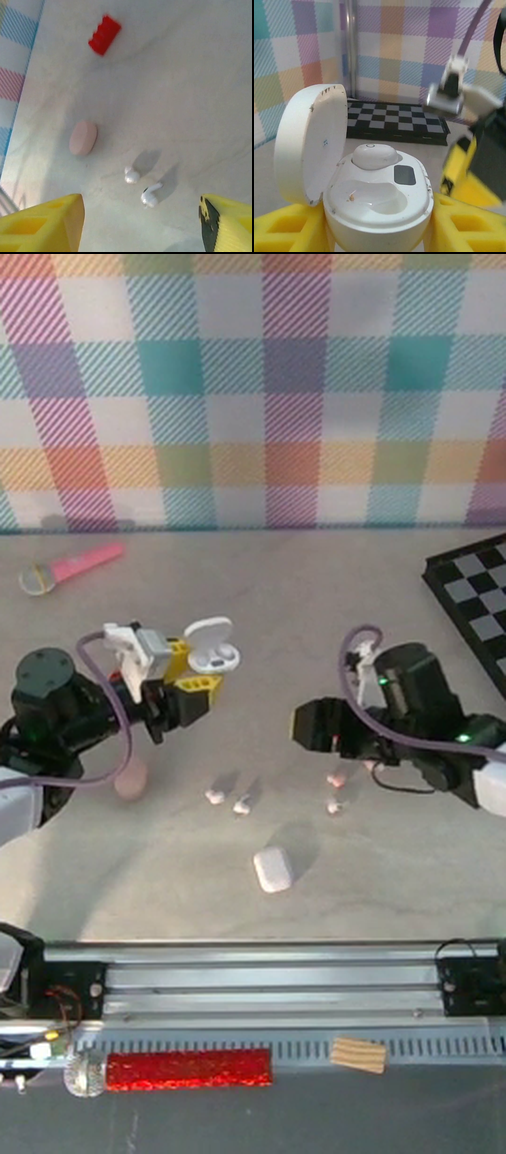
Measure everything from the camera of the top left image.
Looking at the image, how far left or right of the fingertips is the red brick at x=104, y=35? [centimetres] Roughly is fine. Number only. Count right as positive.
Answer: -6
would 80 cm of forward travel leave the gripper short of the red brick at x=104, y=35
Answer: nope
